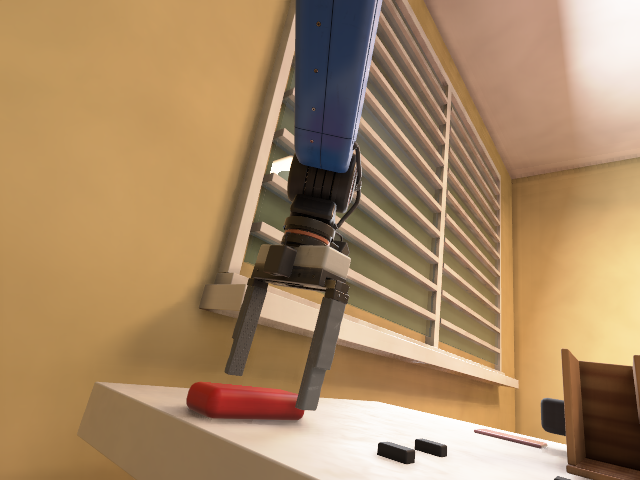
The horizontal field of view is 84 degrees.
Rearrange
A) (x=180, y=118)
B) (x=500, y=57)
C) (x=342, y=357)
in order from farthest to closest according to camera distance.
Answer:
(x=500, y=57), (x=342, y=357), (x=180, y=118)

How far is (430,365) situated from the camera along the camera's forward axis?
4.317 feet

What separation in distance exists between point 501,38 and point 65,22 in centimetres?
216.5

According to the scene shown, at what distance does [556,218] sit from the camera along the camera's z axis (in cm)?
291.4

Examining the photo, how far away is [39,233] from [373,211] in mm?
907

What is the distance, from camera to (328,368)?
0.39 m

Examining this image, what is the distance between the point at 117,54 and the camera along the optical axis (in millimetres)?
632

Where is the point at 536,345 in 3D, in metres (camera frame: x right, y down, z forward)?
(1.637, 0.797, 2.686)

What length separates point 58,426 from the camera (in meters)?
0.52

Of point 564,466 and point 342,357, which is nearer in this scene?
point 564,466

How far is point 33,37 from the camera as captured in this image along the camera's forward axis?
538mm

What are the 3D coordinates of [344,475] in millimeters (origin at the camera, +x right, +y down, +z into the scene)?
(16, 153, 231)

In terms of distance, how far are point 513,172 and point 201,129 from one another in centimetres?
313.3

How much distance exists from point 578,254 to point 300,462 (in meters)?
3.19

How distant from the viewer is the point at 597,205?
2.77 m

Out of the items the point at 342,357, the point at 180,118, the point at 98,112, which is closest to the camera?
the point at 98,112

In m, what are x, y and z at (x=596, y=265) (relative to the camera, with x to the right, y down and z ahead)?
(2.049, 0.189, 2.633)

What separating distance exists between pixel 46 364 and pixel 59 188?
0.859ft

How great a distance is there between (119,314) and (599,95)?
2.87 metres

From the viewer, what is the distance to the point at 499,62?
7.031ft

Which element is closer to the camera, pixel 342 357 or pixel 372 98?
pixel 342 357

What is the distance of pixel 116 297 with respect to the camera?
59.6 centimetres
